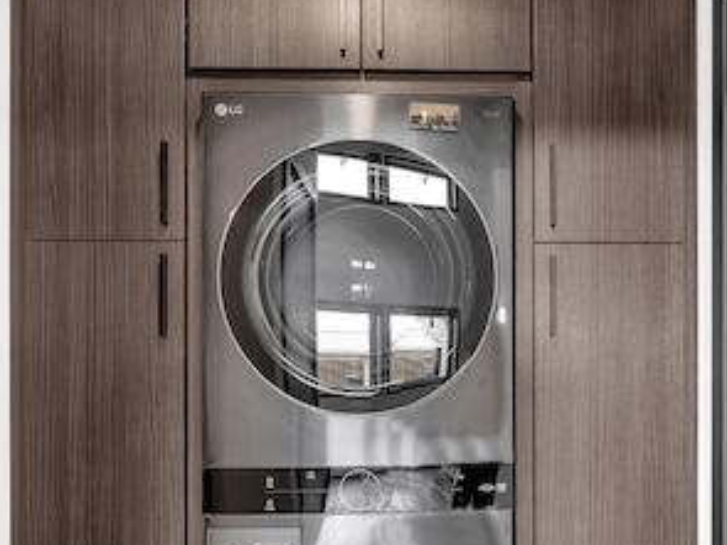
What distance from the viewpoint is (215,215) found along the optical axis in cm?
192

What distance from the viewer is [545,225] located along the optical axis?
1.90 meters

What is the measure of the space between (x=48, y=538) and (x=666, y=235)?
1565 millimetres

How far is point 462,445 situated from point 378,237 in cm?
50

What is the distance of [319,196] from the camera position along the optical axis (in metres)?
1.90

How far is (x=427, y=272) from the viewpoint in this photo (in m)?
1.88

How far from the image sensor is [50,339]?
1936mm

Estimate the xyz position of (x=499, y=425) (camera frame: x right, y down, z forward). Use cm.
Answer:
(31, 35, 184)

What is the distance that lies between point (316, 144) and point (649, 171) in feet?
2.50

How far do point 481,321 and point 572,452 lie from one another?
0.37 metres

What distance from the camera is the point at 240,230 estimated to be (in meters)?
1.90

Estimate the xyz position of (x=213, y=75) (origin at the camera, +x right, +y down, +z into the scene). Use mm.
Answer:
(-336, -442, 1996)

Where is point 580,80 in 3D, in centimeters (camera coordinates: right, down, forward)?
(50, -44, 193)

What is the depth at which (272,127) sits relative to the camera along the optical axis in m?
1.92

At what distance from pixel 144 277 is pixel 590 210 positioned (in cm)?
102

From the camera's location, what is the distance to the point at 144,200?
6.42ft

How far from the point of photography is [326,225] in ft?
6.22

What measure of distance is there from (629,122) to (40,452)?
5.03 feet
